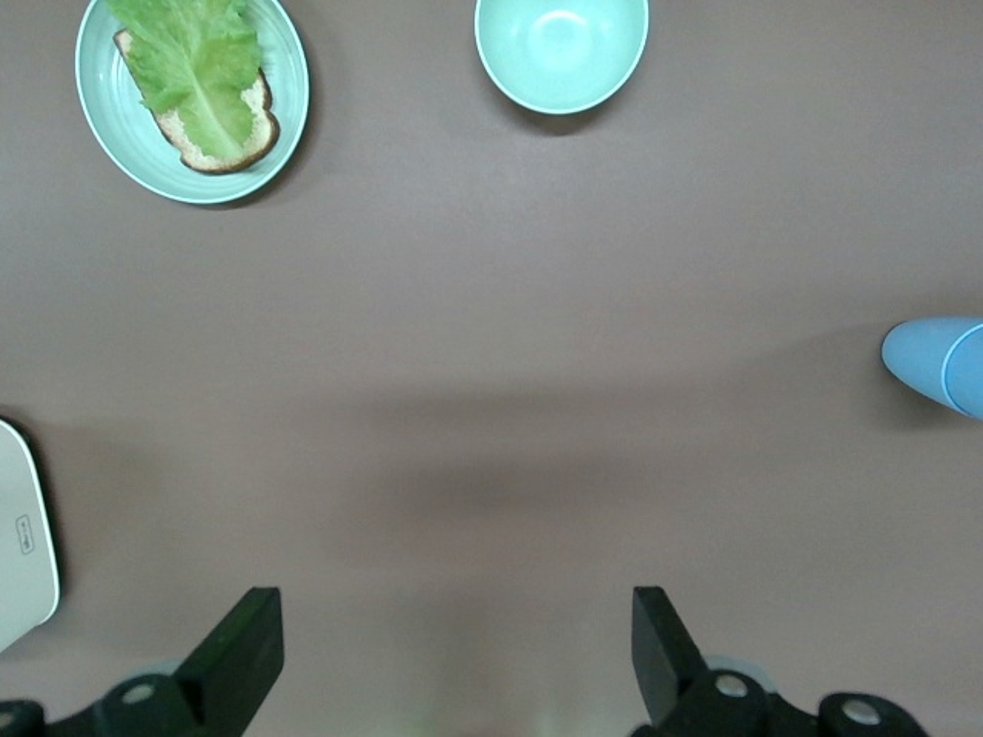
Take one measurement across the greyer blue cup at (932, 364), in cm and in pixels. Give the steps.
Real size ≈ 6.9 cm
Opposite edges: (932, 318), (932, 398)
Apparent size = 398 − 318 = 80 px
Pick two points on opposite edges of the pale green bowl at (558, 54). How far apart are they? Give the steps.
Real size ≈ 12.6 cm
Opposite edges: (481, 57), (639, 57)
Apparent size = 639 − 481 = 158 px
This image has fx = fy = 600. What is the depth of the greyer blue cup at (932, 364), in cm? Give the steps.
Distance from the camera = focal length × real size ÷ apparent size = 600 × 6.9 ÷ 80 = 51.8 cm
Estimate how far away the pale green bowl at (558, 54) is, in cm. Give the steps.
Distance from the camera = focal length × real size ÷ apparent size = 600 × 12.6 ÷ 158 = 47.8 cm
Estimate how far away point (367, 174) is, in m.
0.537
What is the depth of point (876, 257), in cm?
54.0
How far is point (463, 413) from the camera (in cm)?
57.8
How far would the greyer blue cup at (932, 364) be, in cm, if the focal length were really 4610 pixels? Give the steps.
Distance from the camera = focal length × real size ÷ apparent size = 4610 × 6.9 ÷ 80 = 397.6 cm
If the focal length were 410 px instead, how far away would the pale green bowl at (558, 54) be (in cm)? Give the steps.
Distance from the camera = focal length × real size ÷ apparent size = 410 × 12.6 ÷ 158 = 32.7 cm
